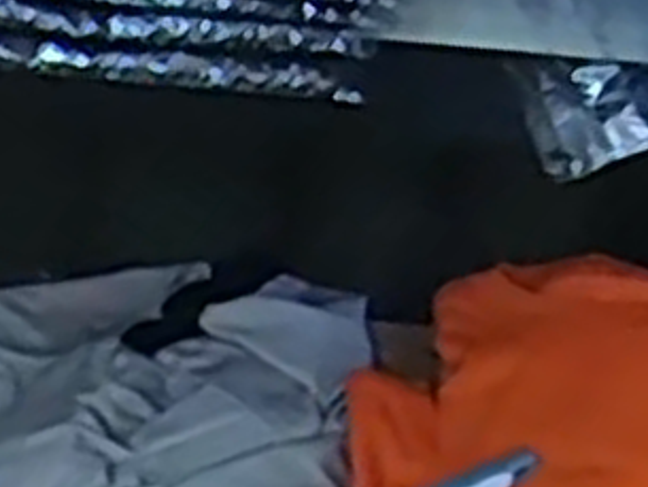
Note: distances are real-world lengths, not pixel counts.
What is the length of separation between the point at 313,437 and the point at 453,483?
10.0cm

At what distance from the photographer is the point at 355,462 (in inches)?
37.09

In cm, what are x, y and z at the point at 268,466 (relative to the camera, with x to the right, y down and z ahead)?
(-3.1, 12.5, 91.9)

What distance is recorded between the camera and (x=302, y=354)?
3.307 ft

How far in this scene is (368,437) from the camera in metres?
0.944

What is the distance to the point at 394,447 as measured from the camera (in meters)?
0.940

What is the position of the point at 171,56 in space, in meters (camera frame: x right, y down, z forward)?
(-0.044, -0.054, 0.473)

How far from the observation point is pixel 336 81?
0.470 metres

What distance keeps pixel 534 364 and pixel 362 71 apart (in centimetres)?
47.7

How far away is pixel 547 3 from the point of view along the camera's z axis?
1.627ft

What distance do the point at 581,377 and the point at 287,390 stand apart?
0.183 metres

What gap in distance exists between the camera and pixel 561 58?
1.576 feet

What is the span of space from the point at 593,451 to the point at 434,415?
0.407ft

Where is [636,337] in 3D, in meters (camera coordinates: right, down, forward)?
(0.174, 0.052, 0.906)

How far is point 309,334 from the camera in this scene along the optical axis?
101.6 centimetres

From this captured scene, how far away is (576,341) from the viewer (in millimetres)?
916

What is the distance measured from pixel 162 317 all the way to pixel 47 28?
21.80 inches

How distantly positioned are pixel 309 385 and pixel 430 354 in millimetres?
80
